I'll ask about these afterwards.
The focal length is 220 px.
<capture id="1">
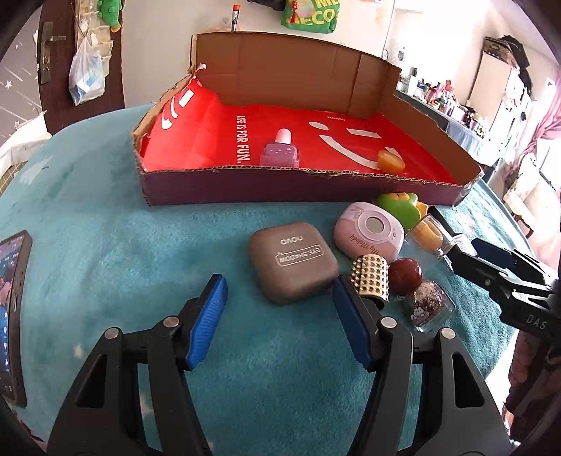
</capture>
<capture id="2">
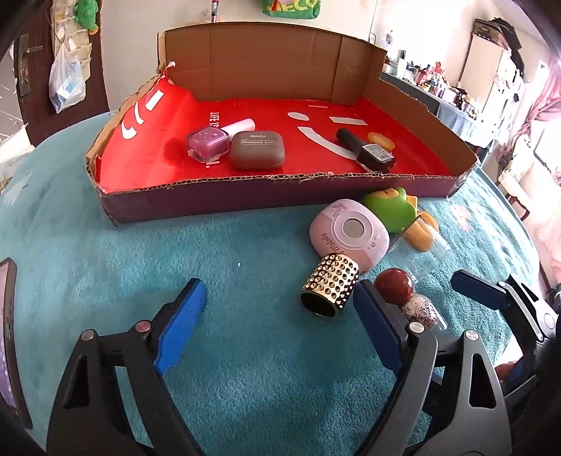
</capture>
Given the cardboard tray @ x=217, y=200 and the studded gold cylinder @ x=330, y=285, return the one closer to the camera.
The studded gold cylinder
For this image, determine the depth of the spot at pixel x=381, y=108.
306 mm
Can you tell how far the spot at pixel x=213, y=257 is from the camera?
132 mm
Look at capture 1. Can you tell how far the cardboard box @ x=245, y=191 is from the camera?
157 mm
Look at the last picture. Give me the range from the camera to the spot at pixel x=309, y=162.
205 mm
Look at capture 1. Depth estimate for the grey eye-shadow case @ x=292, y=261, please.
118 mm
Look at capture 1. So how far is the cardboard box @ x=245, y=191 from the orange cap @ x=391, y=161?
182 mm
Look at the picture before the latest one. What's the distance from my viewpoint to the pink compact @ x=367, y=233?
138 mm
